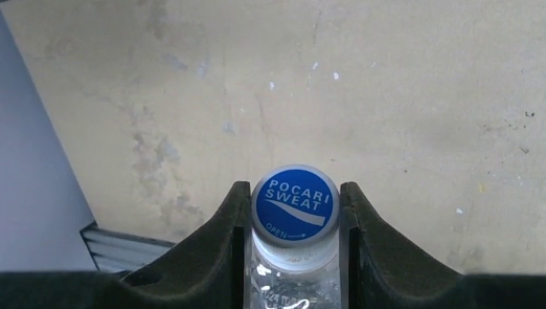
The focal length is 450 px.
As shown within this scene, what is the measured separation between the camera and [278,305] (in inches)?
6.55

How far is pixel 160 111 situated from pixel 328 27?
0.252 meters

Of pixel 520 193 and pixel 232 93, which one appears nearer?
pixel 520 193

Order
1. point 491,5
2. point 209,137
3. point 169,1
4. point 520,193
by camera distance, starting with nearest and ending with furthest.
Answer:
point 491,5, point 520,193, point 169,1, point 209,137

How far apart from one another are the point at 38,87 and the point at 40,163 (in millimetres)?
121

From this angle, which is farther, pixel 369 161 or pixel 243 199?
pixel 369 161

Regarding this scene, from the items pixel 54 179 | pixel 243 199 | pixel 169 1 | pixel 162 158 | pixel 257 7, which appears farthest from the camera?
pixel 54 179

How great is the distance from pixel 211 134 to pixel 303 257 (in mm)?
389

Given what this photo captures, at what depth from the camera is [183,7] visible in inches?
18.06

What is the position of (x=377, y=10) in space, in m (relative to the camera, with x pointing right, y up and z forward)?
(0.084, 0.115, 0.356)

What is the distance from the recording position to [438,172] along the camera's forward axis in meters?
0.392

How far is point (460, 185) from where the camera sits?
38.7 cm

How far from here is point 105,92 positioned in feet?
1.928

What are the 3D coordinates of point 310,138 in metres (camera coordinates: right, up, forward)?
(0.038, 0.016, 0.450)

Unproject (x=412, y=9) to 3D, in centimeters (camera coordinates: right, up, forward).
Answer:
(10.8, 11.2, 34.0)

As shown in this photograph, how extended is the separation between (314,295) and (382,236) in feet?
0.246

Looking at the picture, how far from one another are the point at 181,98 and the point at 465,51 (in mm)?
313

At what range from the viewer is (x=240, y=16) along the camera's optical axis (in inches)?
16.82

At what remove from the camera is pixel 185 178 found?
58.3cm

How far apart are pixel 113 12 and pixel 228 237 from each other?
48.3cm

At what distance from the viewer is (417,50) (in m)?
0.352

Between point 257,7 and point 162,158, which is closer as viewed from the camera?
point 257,7

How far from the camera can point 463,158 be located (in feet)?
1.226
